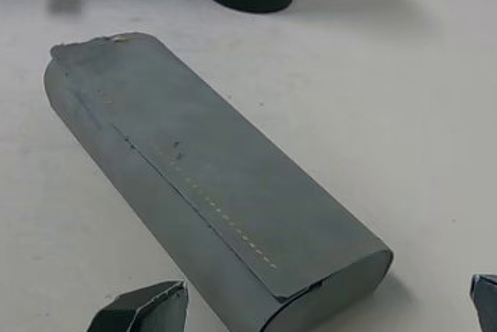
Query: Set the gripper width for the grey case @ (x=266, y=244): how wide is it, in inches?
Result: 2.0 inches
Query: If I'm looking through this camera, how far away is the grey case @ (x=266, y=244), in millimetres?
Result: 148 millimetres
